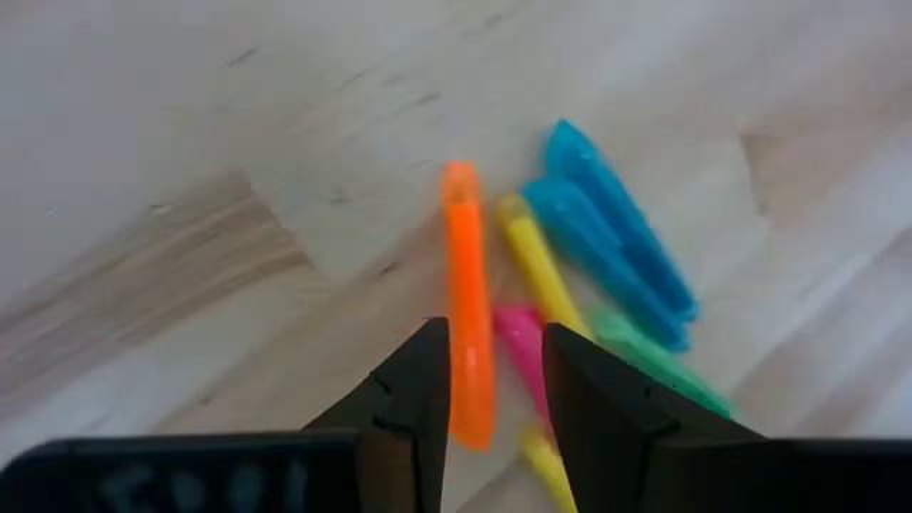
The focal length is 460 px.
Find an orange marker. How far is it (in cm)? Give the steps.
Location: (470, 307)
Edge pixels: (465, 162), (474, 447)
Span in pixels = sqrt((474 - 465)^2 + (447 - 162)^2) = 285 px
Physical span ≈ 8.9 cm
Depth = focal length * physical span / span in pixels = 460 * 8.9 / 285 = 14.4 cm
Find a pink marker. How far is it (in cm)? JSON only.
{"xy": [517, 321], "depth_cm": 14.3}
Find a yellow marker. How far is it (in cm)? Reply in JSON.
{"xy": [517, 223], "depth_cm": 13.8}
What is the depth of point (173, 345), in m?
0.12
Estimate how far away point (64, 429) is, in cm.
11.4
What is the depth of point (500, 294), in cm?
14.5
